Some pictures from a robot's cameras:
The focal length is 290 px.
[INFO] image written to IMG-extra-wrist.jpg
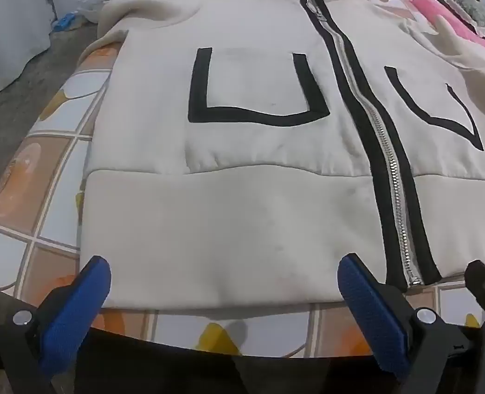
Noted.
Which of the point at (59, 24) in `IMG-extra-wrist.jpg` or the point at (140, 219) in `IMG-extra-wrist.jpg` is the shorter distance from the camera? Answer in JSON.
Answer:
{"answer": "point at (140, 219) in `IMG-extra-wrist.jpg`"}
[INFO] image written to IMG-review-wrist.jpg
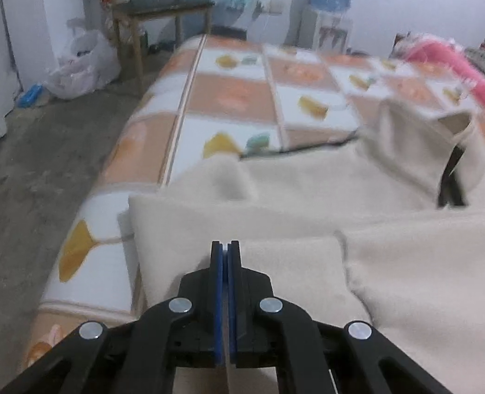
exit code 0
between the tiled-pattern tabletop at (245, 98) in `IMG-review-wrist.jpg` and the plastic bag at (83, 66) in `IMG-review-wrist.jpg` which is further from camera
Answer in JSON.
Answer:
{"answer": "plastic bag"}
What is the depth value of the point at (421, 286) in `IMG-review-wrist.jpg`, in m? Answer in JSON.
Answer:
{"answer_m": 0.142}
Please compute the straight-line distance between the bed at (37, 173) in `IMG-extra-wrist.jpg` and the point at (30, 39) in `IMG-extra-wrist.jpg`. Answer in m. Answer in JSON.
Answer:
{"answer_m": 1.502}
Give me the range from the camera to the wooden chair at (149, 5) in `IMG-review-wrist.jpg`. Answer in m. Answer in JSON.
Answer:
{"answer_m": 1.005}
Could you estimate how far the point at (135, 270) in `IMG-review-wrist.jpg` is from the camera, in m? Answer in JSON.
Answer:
{"answer_m": 0.154}
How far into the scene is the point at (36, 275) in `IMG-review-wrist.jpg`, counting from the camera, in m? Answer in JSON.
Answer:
{"answer_m": 0.601}
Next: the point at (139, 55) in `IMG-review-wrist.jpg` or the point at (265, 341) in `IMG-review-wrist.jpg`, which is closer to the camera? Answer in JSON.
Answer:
{"answer": "point at (265, 341) in `IMG-review-wrist.jpg`"}
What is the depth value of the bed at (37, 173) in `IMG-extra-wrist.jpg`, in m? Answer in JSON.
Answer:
{"answer_m": 0.194}
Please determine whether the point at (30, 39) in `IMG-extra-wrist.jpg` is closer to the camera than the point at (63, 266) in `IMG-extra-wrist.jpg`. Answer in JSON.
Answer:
{"answer": false}
